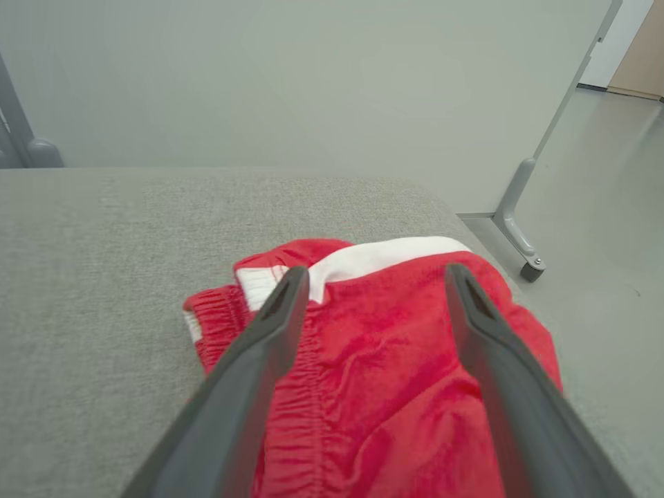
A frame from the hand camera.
Input: Which is farther away in this picture, point (377, 319) or point (640, 317)?
Output: Point (640, 317)
Input: Which is farther away in this picture, point (41, 162) or point (645, 94)?
Output: Point (645, 94)
Input: Which is farther away in this picture, point (198, 19) or point (583, 317)?
Output: Point (583, 317)
Input: Tell me how far into the scene point (528, 423) sits, measured from the camera. A rough figure will do.
Output: 59 mm
Input: How far does point (41, 162) sit from point (583, 317)? A rough figure will do.
Output: 1131 mm
